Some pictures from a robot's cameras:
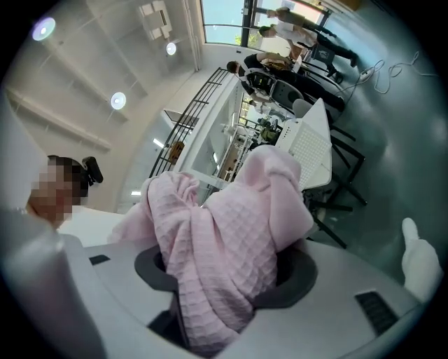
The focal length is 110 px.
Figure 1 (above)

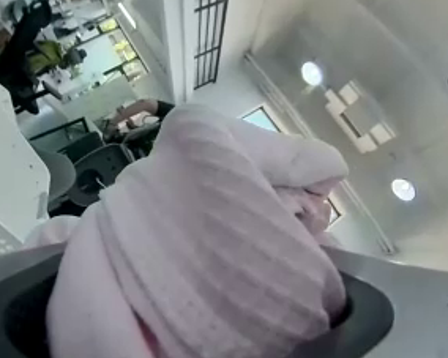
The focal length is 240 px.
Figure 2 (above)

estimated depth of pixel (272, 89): 19ft
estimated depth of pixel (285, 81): 20ft
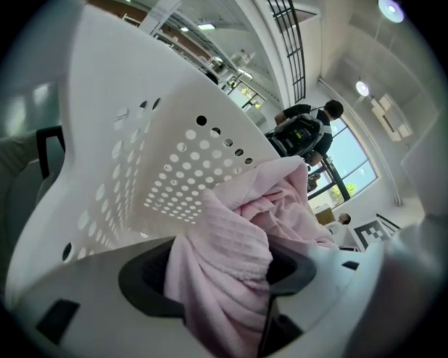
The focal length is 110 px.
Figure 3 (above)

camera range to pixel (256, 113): 16ft
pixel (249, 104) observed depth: 18ft
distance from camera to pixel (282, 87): 9ft
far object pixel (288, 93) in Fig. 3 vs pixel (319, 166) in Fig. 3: pixel (319, 166) in Fig. 3
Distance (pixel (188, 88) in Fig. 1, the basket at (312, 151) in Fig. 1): 19ft
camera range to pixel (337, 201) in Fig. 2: 20ft
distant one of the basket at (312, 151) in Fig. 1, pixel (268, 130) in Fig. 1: pixel (268, 130) in Fig. 1
